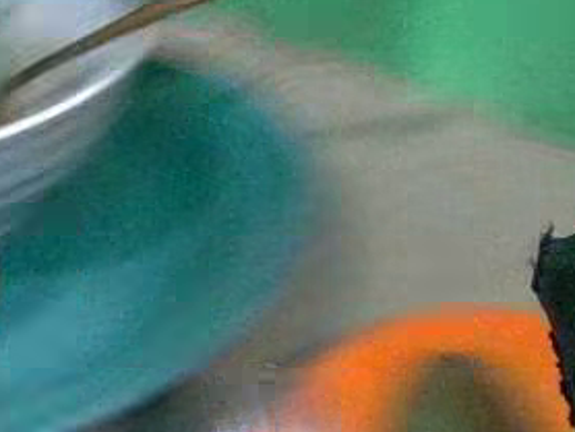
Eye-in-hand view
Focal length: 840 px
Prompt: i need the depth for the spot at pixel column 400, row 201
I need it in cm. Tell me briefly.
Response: Somewhere near 31 centimeters.

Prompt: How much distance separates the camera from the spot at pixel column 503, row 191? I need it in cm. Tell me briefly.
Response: Close to 32 centimeters.

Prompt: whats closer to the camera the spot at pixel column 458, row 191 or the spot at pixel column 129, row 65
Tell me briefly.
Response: The spot at pixel column 129, row 65, it seems.

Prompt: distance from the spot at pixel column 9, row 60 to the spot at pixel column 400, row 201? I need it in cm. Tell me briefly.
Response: Roughly 15 centimeters in a straight line.

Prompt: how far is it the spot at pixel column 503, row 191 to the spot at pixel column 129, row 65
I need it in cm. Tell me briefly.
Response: About 15 centimeters.

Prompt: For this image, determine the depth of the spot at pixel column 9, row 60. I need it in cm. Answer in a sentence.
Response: The camera is 28 centimeters from the spot at pixel column 9, row 60.

